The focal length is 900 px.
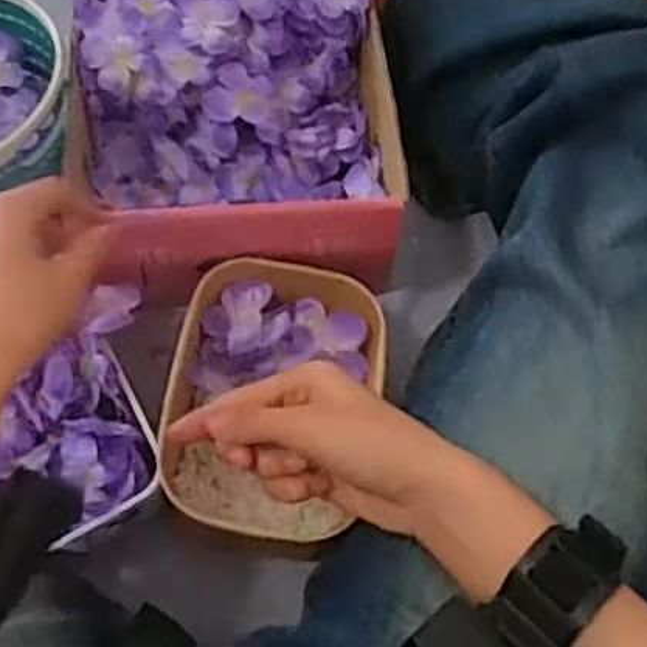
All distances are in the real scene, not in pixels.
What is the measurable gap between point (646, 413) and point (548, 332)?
6.3cm

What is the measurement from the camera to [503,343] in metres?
0.508

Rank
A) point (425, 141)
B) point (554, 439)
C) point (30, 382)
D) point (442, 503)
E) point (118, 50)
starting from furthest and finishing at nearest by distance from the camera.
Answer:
point (425, 141) > point (118, 50) > point (30, 382) > point (554, 439) > point (442, 503)

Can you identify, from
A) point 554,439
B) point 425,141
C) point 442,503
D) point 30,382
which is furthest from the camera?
point 425,141

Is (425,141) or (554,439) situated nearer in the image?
(554,439)

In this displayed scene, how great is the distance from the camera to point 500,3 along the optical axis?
25.60 inches

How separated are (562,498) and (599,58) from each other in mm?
253

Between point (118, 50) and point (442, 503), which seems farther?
point (118, 50)

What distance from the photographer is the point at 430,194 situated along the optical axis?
2.195ft

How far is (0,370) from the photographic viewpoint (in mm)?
375

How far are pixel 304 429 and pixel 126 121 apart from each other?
30.5 centimetres

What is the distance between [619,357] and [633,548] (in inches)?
3.58

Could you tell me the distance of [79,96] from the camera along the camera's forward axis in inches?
23.45

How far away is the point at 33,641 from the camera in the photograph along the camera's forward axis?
1.384ft

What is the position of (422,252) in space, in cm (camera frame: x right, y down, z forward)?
(7.1, -5.2, 65.1)

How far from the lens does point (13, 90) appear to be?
23.52 inches

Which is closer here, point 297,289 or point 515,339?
point 515,339

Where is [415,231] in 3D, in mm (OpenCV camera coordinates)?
(66, -67, 656)

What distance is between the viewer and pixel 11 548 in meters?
0.383

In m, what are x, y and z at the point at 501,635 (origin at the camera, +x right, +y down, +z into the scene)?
(0.075, 0.132, 0.403)

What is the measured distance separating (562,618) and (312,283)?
24.0cm

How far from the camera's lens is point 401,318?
62.7 centimetres

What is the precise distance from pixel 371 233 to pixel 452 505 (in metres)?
0.200
